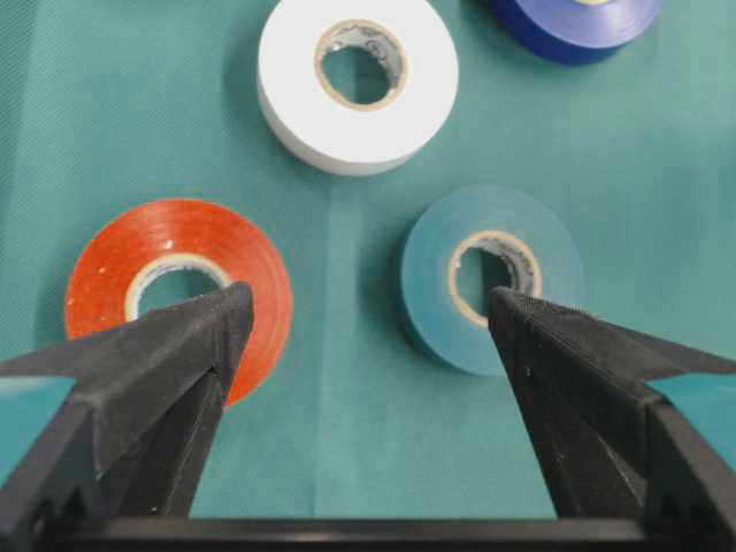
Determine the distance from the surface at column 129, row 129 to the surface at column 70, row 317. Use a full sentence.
Between the surface at column 129, row 129 and the surface at column 70, row 317, the distance is 76 millimetres.
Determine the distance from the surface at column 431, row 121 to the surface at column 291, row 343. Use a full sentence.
Between the surface at column 431, row 121 and the surface at column 291, row 343, the distance is 99 millimetres.
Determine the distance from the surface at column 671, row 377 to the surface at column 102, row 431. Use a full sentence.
Between the surface at column 671, row 377 and the surface at column 102, row 431, the distance is 76 millimetres.
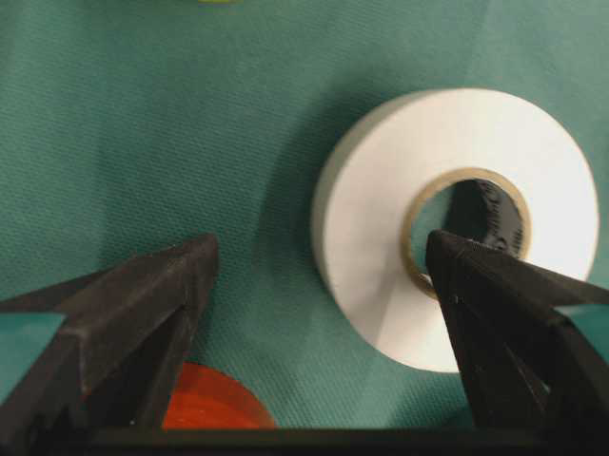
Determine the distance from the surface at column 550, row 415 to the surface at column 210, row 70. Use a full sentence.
Between the surface at column 550, row 415 and the surface at column 210, row 70, the distance is 112 millimetres.
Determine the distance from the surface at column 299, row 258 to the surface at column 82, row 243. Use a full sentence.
Between the surface at column 299, row 258 and the surface at column 82, row 243, the distance is 59 millimetres.
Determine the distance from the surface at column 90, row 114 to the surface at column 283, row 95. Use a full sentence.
Between the surface at column 90, row 114 and the surface at column 283, row 95, the distance is 50 millimetres.
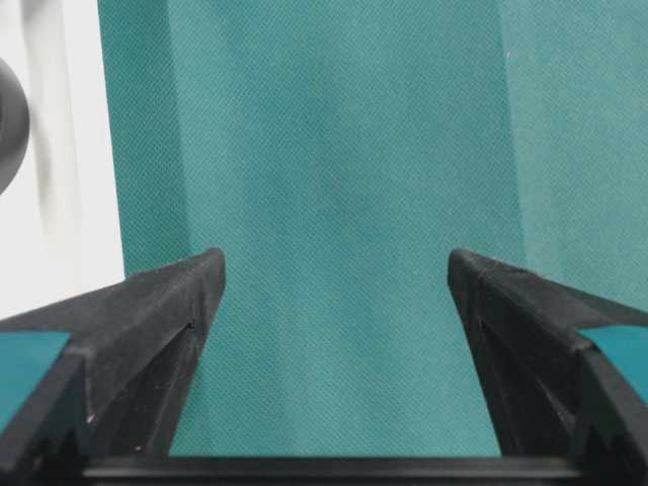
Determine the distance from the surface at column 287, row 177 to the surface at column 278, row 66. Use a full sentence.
Between the surface at column 287, row 177 and the surface at column 278, row 66, the distance is 40 millimetres.
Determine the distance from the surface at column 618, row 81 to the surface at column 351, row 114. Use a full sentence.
Between the surface at column 618, row 81 and the surface at column 351, row 114, the distance is 95 millimetres.
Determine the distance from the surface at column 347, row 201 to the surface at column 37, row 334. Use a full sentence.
Between the surface at column 347, row 201 and the surface at column 37, row 334, the distance is 142 millimetres.
